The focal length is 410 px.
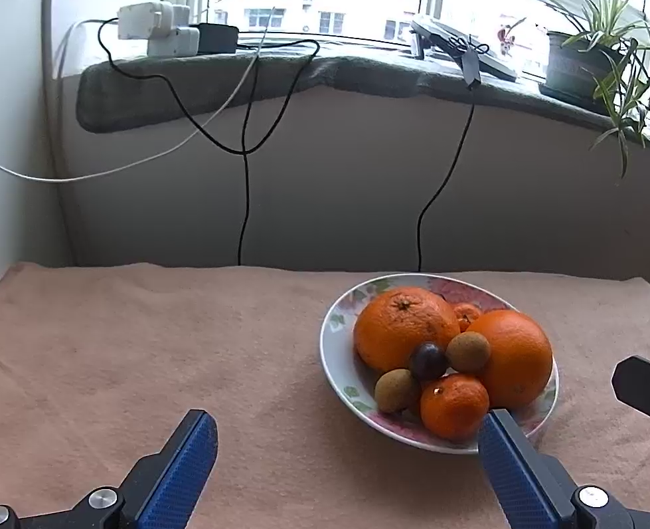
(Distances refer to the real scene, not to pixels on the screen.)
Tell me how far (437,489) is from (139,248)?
0.479 metres

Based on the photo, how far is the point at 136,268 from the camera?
380mm

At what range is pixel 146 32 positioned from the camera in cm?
40.9

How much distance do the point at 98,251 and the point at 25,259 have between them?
133 mm

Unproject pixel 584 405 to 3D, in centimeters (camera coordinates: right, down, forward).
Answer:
(21.1, 11.0, 26.8)

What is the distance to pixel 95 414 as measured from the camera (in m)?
0.236

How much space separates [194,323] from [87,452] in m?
0.140

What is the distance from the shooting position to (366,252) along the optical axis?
0.549m

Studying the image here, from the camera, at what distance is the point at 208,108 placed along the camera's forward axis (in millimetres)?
437

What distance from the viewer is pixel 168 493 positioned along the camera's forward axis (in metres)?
0.076

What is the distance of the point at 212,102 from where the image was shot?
0.435 meters

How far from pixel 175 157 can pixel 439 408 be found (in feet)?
1.353

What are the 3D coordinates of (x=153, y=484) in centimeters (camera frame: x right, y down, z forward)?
(-3.9, 4.7, 7.4)

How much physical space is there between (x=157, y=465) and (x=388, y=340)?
7.51 inches

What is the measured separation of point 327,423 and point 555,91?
0.596 meters

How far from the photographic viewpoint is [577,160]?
19.89 inches

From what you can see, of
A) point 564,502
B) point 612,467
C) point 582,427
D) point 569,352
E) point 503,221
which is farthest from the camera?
point 503,221

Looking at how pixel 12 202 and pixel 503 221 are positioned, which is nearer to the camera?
pixel 12 202

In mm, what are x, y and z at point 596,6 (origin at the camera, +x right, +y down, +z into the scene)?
(460, -473, 490)

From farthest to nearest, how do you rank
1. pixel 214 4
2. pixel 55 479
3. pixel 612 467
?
pixel 214 4 > pixel 612 467 > pixel 55 479

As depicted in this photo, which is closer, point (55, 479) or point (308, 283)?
point (55, 479)

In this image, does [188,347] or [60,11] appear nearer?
[188,347]

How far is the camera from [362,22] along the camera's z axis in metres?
1.103
